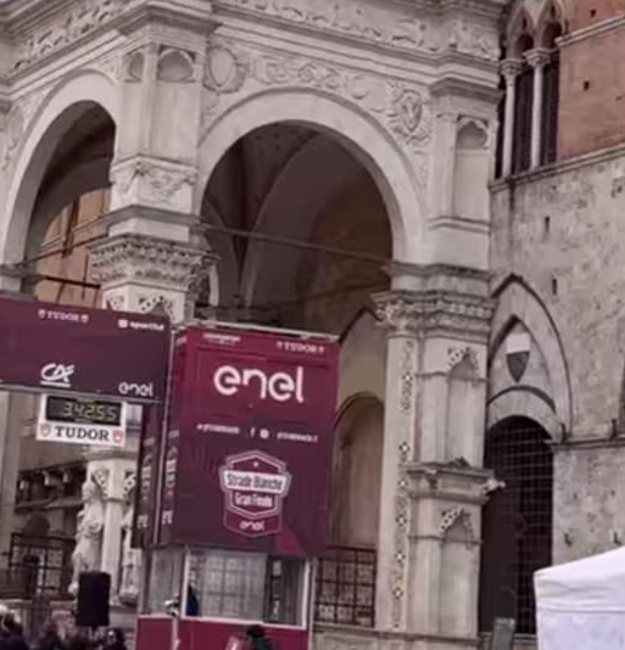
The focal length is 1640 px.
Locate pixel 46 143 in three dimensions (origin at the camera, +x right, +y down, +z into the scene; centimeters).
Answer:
(-411, -282, 2525)

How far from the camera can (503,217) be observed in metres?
25.9

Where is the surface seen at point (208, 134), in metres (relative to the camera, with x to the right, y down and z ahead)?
(-1.43, -2.63, 22.58)

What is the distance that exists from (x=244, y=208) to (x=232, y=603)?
10777mm

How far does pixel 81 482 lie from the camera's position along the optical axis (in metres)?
35.4

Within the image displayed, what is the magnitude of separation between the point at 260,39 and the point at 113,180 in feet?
10.1

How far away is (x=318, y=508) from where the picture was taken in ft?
64.6

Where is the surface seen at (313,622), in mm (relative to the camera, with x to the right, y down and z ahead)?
(12, 4224, 23422)

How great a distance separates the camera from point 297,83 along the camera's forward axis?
23.5 metres

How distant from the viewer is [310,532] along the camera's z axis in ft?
64.3

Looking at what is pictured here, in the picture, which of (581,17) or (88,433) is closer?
(88,433)

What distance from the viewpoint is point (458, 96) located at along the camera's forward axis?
24.7 m

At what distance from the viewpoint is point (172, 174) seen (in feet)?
71.7

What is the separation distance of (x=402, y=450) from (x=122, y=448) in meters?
4.75

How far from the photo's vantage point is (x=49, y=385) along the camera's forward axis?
761 inches

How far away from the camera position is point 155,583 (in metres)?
19.9

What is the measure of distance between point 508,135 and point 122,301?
311 inches

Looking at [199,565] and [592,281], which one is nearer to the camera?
[199,565]

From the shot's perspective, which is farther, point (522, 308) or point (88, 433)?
point (522, 308)

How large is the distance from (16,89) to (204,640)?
38.3 feet

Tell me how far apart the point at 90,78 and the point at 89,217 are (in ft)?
56.3
